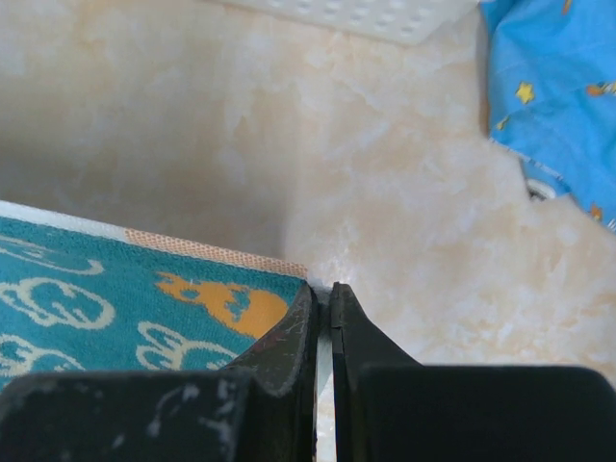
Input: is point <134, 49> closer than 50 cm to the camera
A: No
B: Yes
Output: B
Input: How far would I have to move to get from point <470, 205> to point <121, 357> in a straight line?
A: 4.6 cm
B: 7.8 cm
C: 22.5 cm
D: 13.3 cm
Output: C
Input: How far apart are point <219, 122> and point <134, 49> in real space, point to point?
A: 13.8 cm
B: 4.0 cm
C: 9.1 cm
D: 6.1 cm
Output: D
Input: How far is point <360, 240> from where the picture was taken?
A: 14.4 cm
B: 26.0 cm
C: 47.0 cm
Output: B
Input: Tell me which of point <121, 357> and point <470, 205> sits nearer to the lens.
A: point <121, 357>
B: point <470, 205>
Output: A
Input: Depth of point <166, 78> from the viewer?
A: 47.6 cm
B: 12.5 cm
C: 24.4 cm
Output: C
